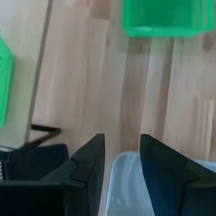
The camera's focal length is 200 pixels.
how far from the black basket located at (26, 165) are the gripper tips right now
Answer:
roughly 32.4 centimetres
